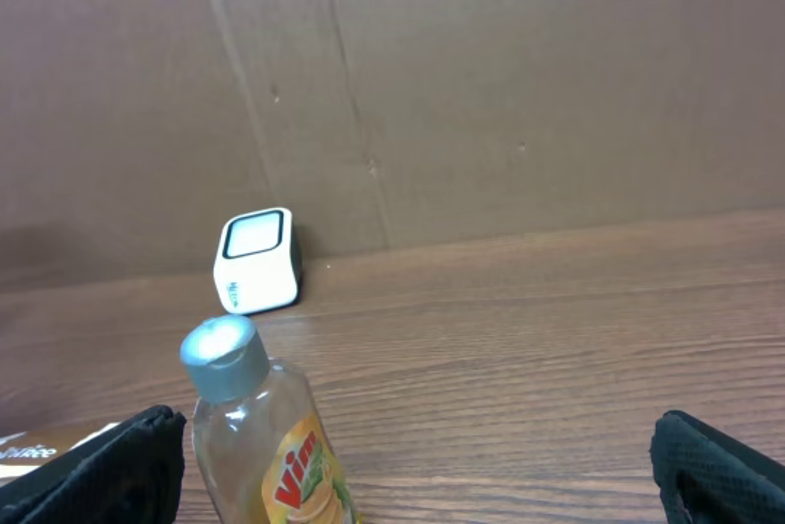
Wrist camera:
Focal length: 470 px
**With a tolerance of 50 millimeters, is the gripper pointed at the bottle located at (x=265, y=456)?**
No.

